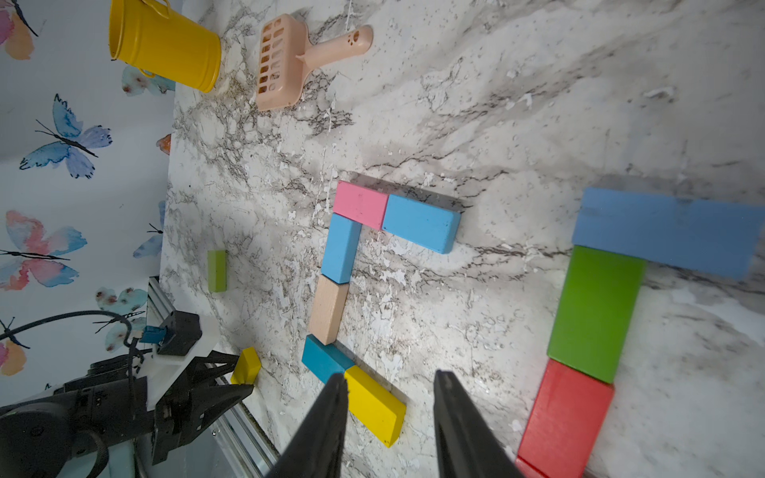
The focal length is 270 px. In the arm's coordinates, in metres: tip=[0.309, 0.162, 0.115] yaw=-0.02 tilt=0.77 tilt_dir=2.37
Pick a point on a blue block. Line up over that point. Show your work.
Blue block: at (662, 232)
Where the gripper would land: (479, 321)
Gap right in the picture ≈ 0.088 m
Gap up in the picture ≈ 0.056 m
Picture right, in the arm's axes = (cos(yaw), sin(yaw)) = (cos(-0.02), sin(-0.02)) = (1.000, -0.020)
Picture up, in the arm's axes = (-sin(yaw), cos(yaw)) = (0.020, 1.000)
Move = gap right × picture right + gap up × picture up = 0.088 × (1.000, -0.020) + 0.056 × (0.020, 1.000) = (0.089, 0.054) m
Target = tip + move = (0.309, 0.162) + (0.089, 0.054) = (0.398, 0.216) m
Length of the move = √(0.089² + 0.054²) = 0.104 m
Lined up before moving (within 0.02 m)? 0.104 ≥ 0.02, so no
